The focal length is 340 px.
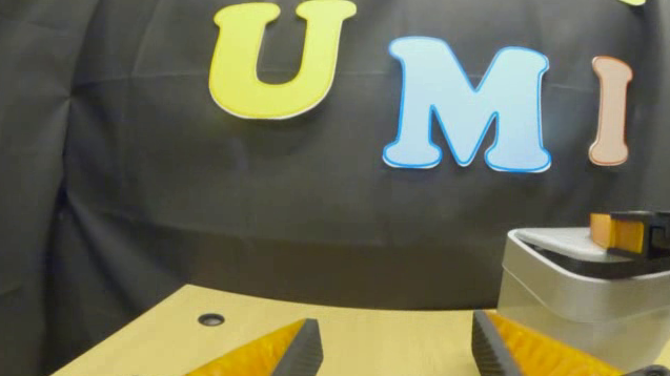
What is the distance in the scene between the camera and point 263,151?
72.6 centimetres

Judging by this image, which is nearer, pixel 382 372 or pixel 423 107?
pixel 382 372

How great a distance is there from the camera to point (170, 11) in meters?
0.709

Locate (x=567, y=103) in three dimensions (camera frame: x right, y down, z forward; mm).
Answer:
(588, -245, 684)

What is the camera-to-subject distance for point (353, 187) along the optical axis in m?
0.729

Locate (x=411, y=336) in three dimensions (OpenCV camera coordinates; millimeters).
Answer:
(148, 357, 628)

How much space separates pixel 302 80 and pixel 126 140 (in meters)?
0.491

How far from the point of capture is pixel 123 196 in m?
0.761

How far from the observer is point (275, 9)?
68.1cm

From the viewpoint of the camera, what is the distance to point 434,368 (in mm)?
503

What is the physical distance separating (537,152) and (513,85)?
0.647 ft

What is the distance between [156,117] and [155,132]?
4.4cm

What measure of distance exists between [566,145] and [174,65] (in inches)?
39.99

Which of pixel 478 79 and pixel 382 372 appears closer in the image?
pixel 382 372

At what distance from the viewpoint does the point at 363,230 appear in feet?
2.426

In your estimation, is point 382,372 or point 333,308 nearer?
point 382,372

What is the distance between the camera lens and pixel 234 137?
0.726 meters

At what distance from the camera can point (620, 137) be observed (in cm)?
67.6

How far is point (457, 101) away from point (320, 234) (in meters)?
0.460

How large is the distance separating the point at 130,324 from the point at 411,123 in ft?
2.634

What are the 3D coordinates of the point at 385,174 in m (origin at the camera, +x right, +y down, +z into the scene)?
(0.110, -0.032, 0.725)
